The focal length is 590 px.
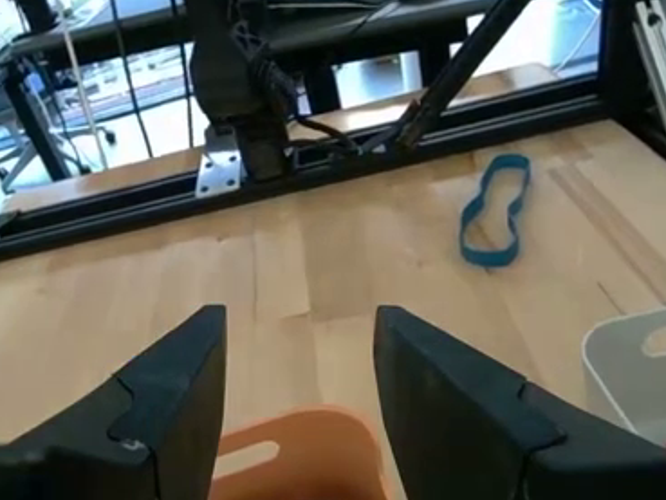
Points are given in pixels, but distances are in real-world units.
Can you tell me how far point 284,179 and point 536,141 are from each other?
0.838 feet

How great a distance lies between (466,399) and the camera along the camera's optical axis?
73mm

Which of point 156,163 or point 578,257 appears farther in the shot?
point 156,163

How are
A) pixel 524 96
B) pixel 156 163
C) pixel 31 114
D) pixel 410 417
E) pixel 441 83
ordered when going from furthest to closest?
pixel 31 114 → pixel 156 163 → pixel 524 96 → pixel 441 83 → pixel 410 417

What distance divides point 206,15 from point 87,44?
0.463 meters

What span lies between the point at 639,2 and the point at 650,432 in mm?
390

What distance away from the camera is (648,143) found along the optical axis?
0.575 meters

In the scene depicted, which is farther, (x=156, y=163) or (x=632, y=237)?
(x=156, y=163)

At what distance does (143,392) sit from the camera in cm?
6.8

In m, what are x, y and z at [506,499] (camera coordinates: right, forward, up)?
(0.018, 0.066, -0.026)

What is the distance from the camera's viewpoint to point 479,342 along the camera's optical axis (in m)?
0.421

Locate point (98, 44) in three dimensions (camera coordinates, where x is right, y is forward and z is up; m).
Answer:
(-0.366, 0.859, 0.321)

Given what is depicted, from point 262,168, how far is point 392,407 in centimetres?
53.6

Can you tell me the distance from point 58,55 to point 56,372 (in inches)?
25.14

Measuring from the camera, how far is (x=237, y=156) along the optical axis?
0.670 m

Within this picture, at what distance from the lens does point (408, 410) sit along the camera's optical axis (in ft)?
0.299

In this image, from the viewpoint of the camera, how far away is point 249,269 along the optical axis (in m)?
0.533

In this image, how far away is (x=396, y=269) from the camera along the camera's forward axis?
0.497m

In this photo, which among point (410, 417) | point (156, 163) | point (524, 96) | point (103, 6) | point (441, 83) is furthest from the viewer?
point (103, 6)

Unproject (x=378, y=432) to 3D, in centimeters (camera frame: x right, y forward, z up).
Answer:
(2.6, 37.5, -11.3)

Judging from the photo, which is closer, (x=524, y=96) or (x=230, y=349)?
(x=230, y=349)

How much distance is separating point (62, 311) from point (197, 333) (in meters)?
0.506

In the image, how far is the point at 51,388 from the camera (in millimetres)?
455
